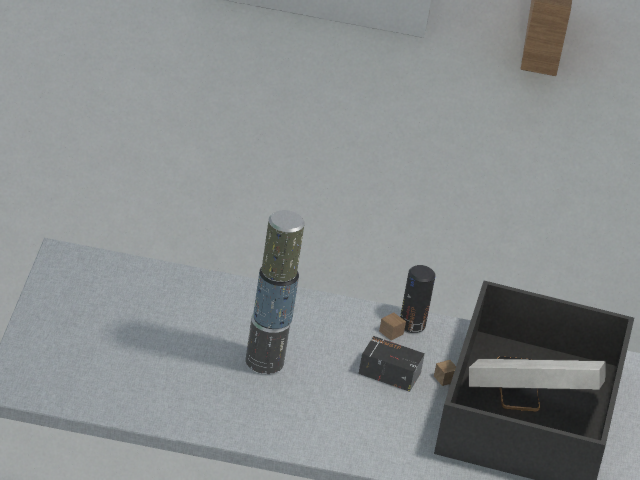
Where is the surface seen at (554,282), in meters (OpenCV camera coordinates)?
(0.618, 0.112, 6.449)

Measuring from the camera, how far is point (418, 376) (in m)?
4.678

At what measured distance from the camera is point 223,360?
4648 mm

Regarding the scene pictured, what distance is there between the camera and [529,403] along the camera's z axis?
4644 millimetres

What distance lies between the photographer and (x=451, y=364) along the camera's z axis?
4.676 m

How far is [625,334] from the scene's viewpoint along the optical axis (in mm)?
4676

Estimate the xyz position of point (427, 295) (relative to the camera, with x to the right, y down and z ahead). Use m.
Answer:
(0.208, 0.107, 4.737)

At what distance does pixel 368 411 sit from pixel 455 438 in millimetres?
194

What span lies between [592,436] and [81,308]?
39.71 inches

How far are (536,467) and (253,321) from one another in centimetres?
59.4

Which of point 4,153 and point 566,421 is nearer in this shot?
point 566,421

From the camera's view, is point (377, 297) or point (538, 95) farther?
point (538, 95)

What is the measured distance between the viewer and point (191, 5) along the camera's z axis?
24.098 feet

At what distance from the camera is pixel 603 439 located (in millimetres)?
4416

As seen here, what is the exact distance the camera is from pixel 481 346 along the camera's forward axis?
478.0 cm

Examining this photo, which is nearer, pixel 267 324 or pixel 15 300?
pixel 267 324

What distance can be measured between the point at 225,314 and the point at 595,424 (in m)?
0.746
